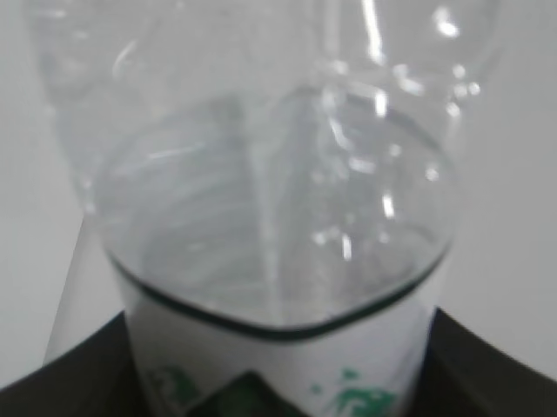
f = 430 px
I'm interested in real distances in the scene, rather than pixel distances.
how far away is the spot at (20, 195) from the spot at (504, 339)
Reply in plain English.
Answer: Measured point to point, the spot at (504, 339) and the spot at (20, 195) are 19.4 in apart.
Compute the depth of the spot at (538, 253) in camera coordinates. Reply in plain English.
Answer: The range from the camera to the spot at (538, 253) is 15.8 in.
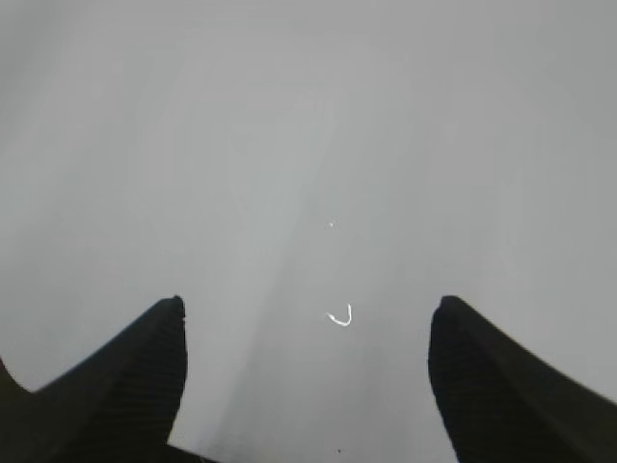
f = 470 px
how far away is the spot at (328, 358) from the spot at (161, 57)
Reply in plain English.
Answer: Measured point to point, the spot at (161, 57) and the spot at (328, 358) are 11.4 in apart.
Compute the depth of the spot at (571, 284) in camera coordinates. Reply in plain English.
Answer: The range from the camera to the spot at (571, 284) is 13.6 in.
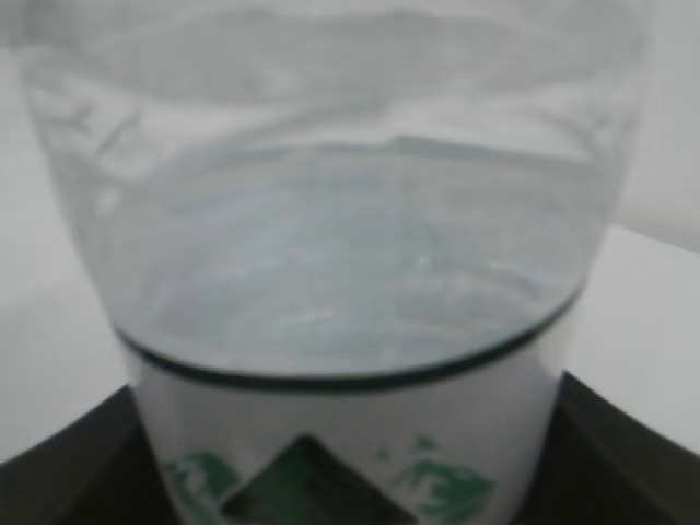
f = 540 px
how far away is the spot at (96, 452) from the spot at (102, 303)
Reply in plain English.
Answer: Measured point to point, the spot at (102, 303) and the spot at (96, 452) are 7.8 in apart.
Compute the depth of the spot at (102, 303) in camera coordinates. Reply in plain English.
Answer: The range from the camera to the spot at (102, 303) is 9.9 in.
